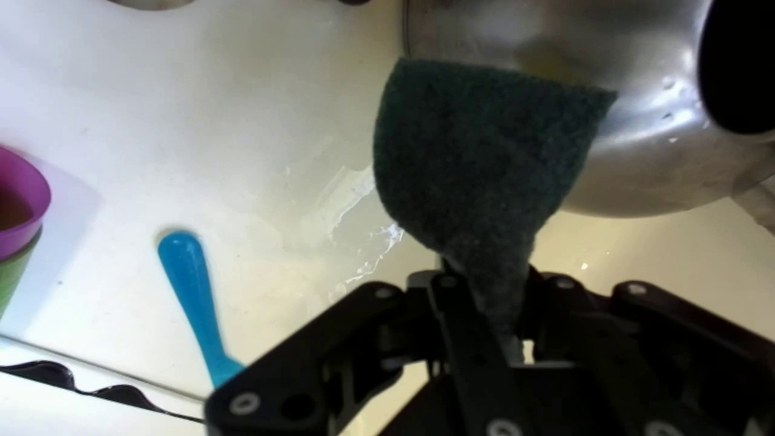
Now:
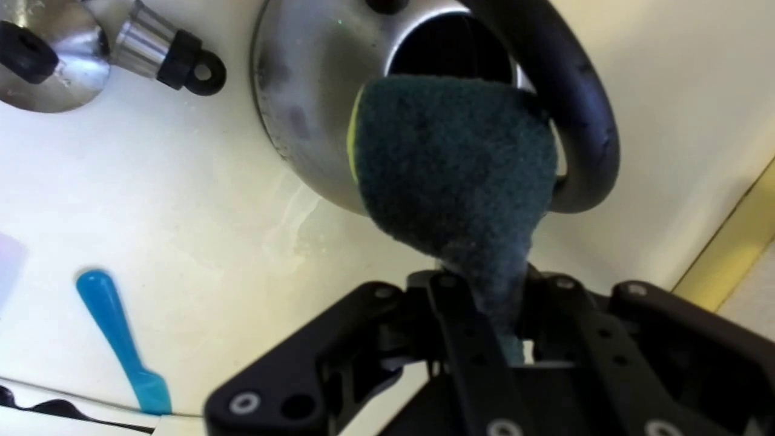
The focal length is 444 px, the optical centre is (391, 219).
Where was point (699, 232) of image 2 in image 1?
out of view
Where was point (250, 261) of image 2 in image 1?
[365, 236]
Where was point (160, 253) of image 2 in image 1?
[260, 217]
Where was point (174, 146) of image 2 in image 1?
[296, 77]
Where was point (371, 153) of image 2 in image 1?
moved
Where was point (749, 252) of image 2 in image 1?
out of view
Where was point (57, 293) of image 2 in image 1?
[133, 257]
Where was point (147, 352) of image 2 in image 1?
[231, 337]
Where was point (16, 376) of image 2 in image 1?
[78, 354]
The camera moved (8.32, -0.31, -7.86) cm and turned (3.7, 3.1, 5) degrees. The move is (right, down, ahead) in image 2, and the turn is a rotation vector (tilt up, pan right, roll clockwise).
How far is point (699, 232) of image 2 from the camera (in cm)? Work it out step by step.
In image 1: out of view, so can't triangulate
Depth by eye: about 29.9 cm
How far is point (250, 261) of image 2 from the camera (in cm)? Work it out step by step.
In image 1: (365, 236)
Lens distortion: small
Without the rotation = (365, 236) rotated by (-3.7, -3.1, -5) degrees = (343, 268)
Disparity in x = 343 - 250 = 93 px
Pixels from centre = 343 - 391 = -48 px
Depth = (focal length * move right - pixels from centre * move ahead) / disparity = (444 * 8.32 - (-48) * (-7.86)) / 93 = (3694.08 - 377.28) / 93 = 3316.8 / 93 = 35.7 cm
